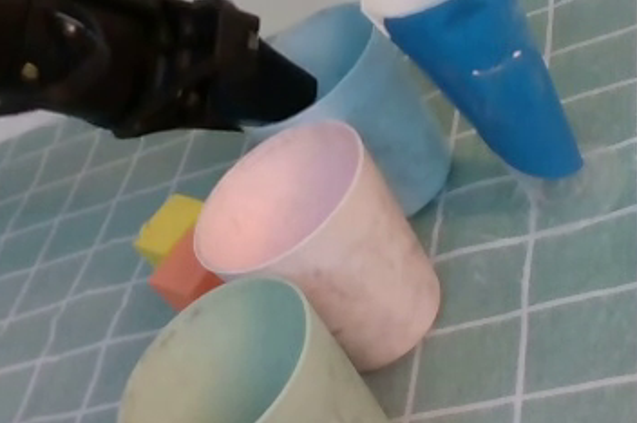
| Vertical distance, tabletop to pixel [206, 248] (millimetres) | 81 |
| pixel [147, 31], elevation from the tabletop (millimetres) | 159 |
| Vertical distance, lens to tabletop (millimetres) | 314 |
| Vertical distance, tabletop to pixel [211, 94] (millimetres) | 122 |
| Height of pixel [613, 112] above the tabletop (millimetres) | 0 |
